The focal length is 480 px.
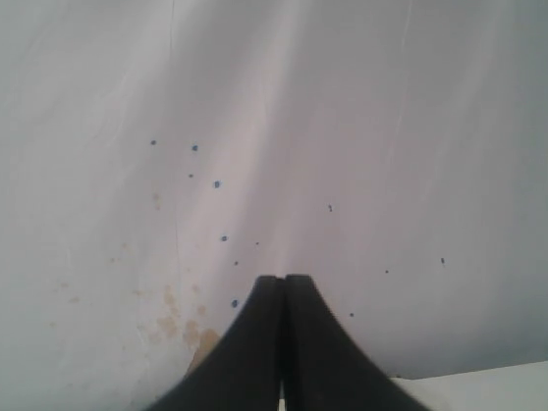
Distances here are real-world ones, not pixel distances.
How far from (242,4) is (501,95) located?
0.413m

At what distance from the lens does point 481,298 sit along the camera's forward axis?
80.4cm

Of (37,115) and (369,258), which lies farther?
(369,258)

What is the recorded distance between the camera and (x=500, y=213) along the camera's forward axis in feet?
2.553

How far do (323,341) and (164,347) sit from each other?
2.237ft

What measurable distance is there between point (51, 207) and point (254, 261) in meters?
0.287

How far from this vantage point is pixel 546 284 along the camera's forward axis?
2.666 feet

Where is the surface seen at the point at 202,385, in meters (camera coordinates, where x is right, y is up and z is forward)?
(-0.010, -0.026, 0.073)

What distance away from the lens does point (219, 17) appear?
615mm

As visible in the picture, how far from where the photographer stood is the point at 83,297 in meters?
0.676

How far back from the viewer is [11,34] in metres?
0.569

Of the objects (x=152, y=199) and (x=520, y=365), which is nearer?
(x=152, y=199)

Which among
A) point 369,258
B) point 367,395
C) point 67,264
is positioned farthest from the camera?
point 369,258

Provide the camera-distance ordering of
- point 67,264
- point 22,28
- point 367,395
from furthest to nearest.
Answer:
point 67,264, point 22,28, point 367,395

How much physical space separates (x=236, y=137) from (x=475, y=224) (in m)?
0.409

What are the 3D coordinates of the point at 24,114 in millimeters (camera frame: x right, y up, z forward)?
(-308, 113, 596)

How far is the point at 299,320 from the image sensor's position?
9.4 cm

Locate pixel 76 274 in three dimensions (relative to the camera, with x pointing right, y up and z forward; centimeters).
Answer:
(-26.7, -9.2, 66.7)

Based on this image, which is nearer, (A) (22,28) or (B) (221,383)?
(B) (221,383)

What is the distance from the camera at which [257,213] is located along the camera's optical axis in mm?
705

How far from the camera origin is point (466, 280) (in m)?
0.795

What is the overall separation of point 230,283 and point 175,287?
0.079m

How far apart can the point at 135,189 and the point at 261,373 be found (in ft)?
2.004
